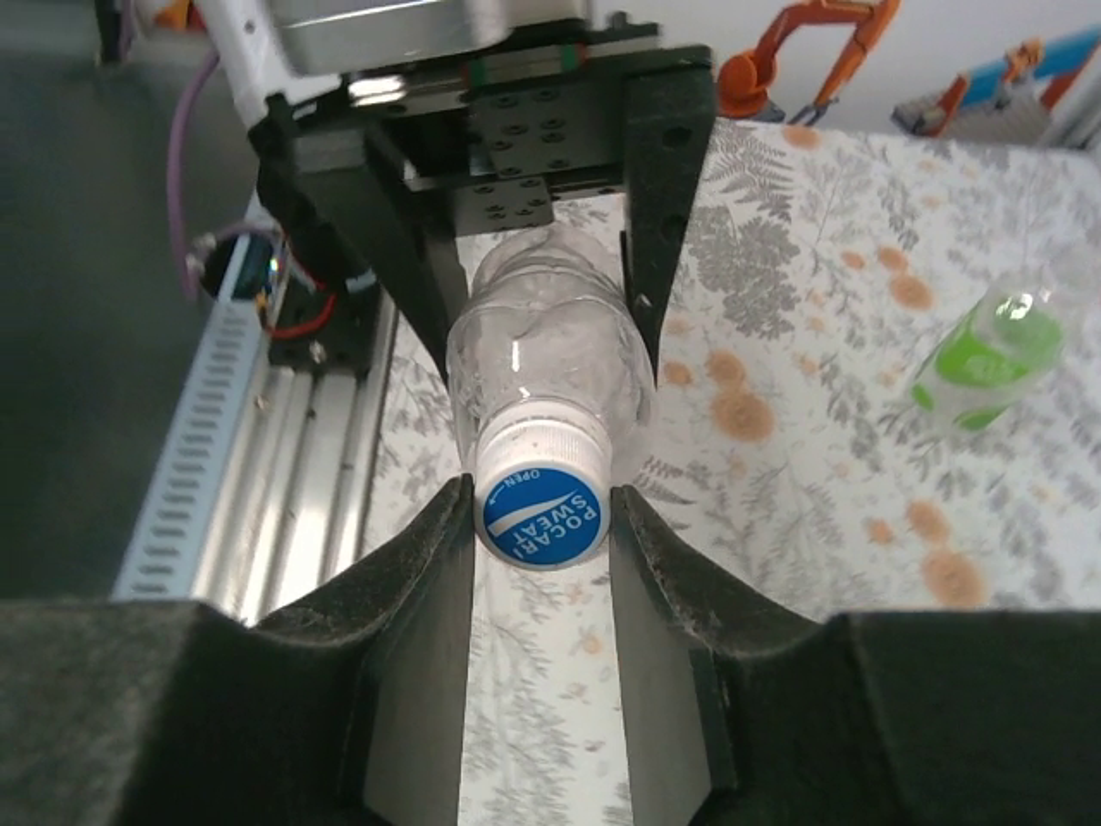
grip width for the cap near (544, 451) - 2.7 centimeters
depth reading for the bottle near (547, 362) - 17.0 centimeters
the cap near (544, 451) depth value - 13.7 centimeters
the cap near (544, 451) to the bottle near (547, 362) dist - 3.8 centimeters
